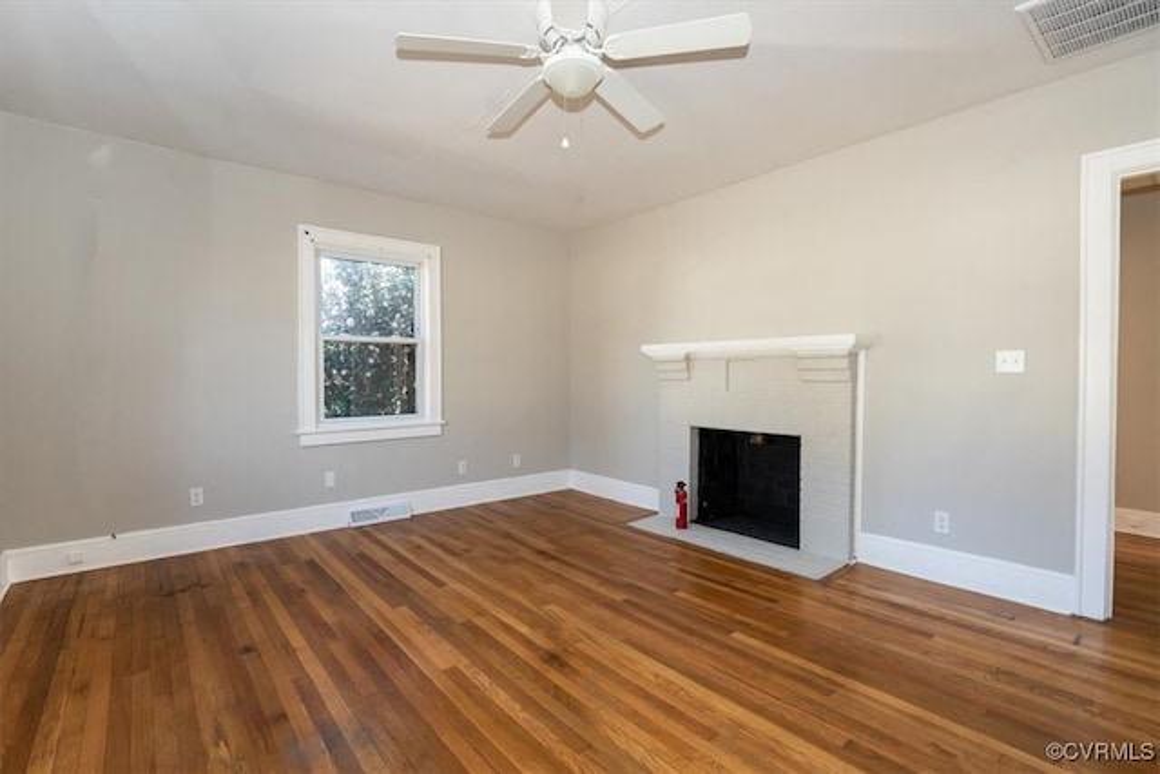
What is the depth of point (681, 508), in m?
4.066
